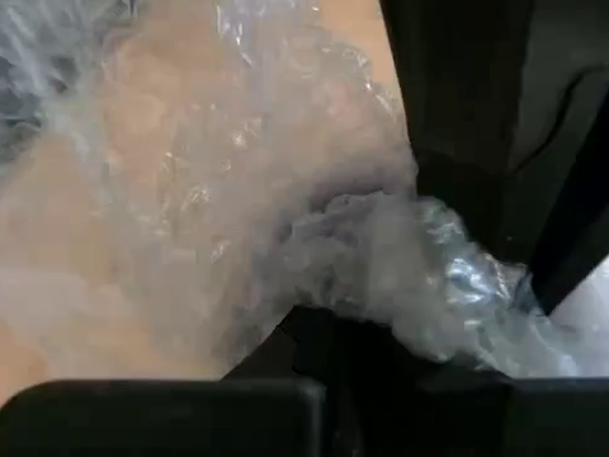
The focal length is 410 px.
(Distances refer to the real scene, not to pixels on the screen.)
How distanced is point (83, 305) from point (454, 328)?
0.437 ft

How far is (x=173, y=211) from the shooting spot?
150mm

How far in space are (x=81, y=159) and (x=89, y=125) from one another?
0.01 meters

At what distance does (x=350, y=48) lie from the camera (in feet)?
0.60

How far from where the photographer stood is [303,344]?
0.07 meters

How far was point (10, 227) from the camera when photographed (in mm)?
153

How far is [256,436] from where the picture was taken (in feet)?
0.12

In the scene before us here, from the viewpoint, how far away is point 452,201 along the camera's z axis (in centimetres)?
6.9

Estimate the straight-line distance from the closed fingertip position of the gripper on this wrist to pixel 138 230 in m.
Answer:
0.09

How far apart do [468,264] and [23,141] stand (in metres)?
0.17

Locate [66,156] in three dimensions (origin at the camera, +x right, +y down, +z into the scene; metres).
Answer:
(-0.091, -0.027, 0.158)

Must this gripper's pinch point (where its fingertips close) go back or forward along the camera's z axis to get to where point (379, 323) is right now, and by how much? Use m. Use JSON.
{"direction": "back", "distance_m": 0.034}

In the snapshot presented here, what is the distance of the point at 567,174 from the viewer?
58mm

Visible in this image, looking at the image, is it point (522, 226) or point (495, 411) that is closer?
point (495, 411)

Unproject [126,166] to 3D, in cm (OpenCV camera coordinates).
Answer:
(-6.8, -2.4, 15.8)

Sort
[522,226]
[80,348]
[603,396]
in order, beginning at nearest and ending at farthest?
[603,396], [522,226], [80,348]

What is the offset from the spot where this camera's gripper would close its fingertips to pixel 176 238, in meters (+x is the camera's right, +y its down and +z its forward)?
(-0.058, -0.016, 0.038)

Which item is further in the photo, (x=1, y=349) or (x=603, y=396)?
(x=1, y=349)

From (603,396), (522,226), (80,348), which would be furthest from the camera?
(80,348)

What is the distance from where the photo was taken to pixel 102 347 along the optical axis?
0.478 feet

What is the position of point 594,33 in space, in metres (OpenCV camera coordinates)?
(0.031, -0.021, 0.043)

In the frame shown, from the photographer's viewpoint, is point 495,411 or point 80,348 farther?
point 80,348

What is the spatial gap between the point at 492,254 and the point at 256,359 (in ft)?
0.14

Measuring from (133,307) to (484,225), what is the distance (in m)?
0.12

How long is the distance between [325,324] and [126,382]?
4.5cm

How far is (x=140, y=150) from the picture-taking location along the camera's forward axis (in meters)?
0.16

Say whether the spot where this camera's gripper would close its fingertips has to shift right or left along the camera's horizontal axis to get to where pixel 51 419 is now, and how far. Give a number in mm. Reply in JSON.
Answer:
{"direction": "left", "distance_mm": 34}
